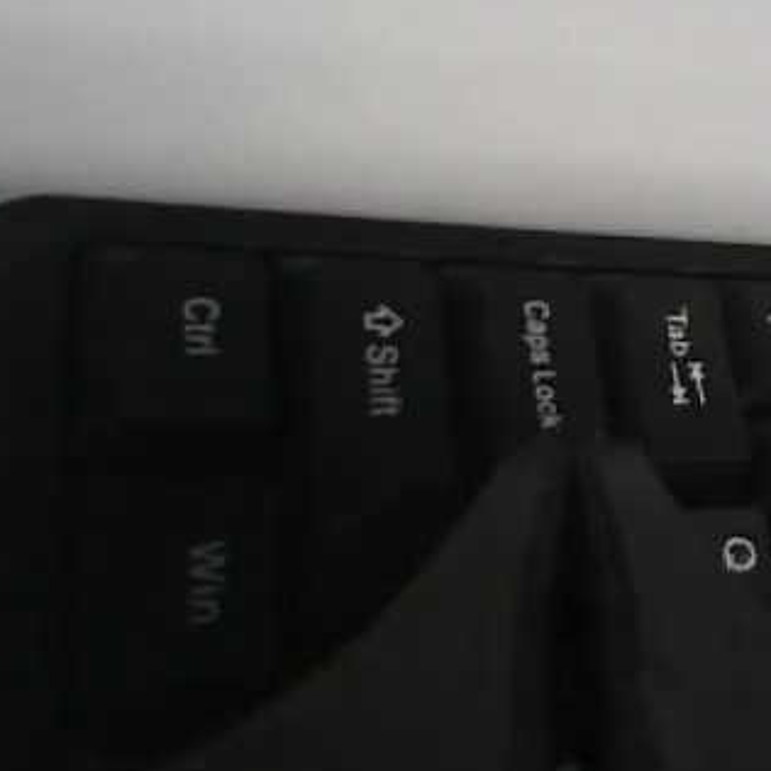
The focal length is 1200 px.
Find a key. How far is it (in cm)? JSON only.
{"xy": [174, 318], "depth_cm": 12.1}
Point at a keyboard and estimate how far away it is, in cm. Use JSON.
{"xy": [174, 440], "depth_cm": 11.6}
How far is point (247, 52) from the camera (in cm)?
15.9
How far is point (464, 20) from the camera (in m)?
0.18
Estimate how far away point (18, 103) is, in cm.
14.1
